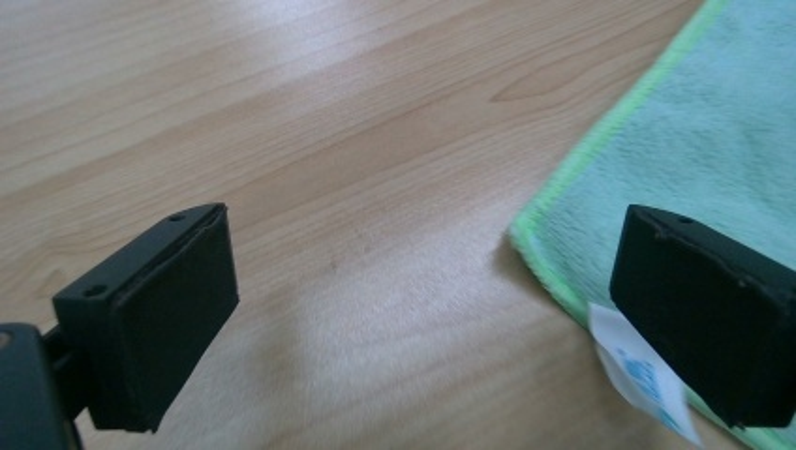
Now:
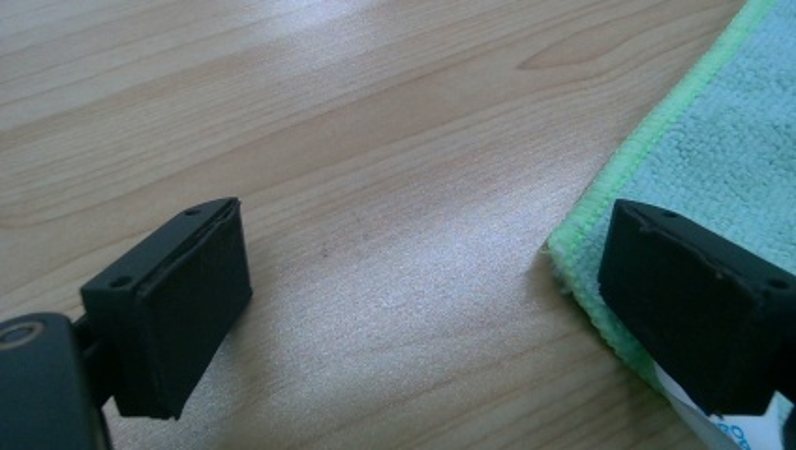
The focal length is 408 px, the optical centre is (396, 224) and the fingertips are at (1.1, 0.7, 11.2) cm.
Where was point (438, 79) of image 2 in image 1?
[423, 113]
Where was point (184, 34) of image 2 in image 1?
[206, 83]
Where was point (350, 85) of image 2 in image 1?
[348, 121]
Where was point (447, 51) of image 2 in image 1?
[430, 88]
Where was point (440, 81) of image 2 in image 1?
[424, 115]
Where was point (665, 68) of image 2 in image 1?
[616, 95]
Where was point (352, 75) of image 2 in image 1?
[349, 113]
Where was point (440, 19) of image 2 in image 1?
[423, 61]
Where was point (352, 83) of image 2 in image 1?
[350, 120]
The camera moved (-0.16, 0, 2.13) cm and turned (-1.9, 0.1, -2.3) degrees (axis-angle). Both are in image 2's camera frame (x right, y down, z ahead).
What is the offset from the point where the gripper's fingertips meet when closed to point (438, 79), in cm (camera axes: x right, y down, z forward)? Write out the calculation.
Match in image 1: (423, 113)
Lens distortion: small
Without the rotation = (423, 113) rotated by (1.9, -0.1, 2.3) degrees = (427, 100)
Disparity in y = 100 - 79 = 21 px
Pixels from centre = 100 - 224 = -124 px
Depth = (focal length * move down - pixels from centre * move ahead) / disparity = (408 * 0 - (-124) * 2.13) / 21 = (0 - (-264.12)) / 21 = 264.12 / 21 = 12.6 cm
Right of the camera = (x - centre x) * depth / focal length = (438 - 396) * 12.6 / 408 = 1.3 cm
Down from the camera = (y - centre y) * depth / focal length = (79 - 224) * 12.6 / 408 = -4.5 cm
Offset = (right, down, depth) - fingertips = (1.3, -4.5, 12.6) - (1.1, 0.7, 11.2) = (0.2, -5.2, 1.4) cm
Between the fingers? no
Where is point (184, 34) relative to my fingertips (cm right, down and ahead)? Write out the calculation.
Match in image 1: (206, 83)
Lens distortion: small
Without the rotation = (206, 83) rotated by (1.9, -0.1, 2.3) degrees = (209, 60)
Disparity in y = 60 - 34 = 26 px
Pixels from centre = 60 - 224 = -164 px
Depth = (focal length * move down - pixels from centre * move ahead) / disparity = (408 * 0 - (-164) * 2.13) / 26 = (0 - (-349.32)) / 26 = 349.32 / 26 = 13.4 cm
Right of the camera = (x - centre x) * depth / focal length = (184 - 396) * 13.4 / 408 = -7.0 cm
Down from the camera = (y - centre y) * depth / focal length = (34 - 224) * 13.4 / 408 = -6.2 cm
Offset = (right, down, depth) - fingertips = (-7.0, -6.2, 13.4) - (1.1, 0.7, 11.2) = (-8.1, -6.9, 2.2) cm
Between the fingers? no
